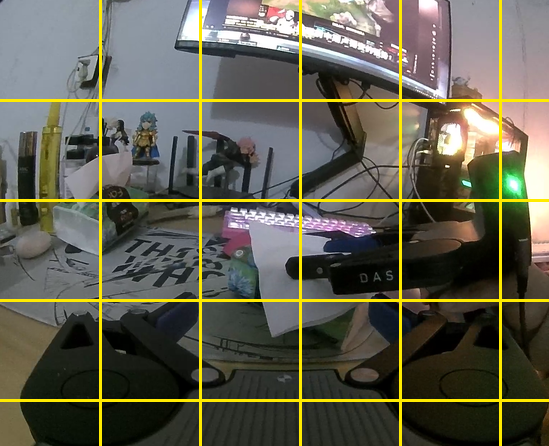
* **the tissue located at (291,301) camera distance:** 7.5 inches.
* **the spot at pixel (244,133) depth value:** 28.2 inches.
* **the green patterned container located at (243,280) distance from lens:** 10.1 inches.
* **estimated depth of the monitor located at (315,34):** 16.4 inches.
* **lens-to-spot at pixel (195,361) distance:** 2.4 inches.
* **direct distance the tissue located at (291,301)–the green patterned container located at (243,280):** 3.1 inches.
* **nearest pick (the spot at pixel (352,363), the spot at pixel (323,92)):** The spot at pixel (352,363).
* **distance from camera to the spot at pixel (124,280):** 10.2 inches.
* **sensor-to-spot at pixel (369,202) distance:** 31.3 inches.
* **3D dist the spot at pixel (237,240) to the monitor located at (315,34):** 16.0 inches.
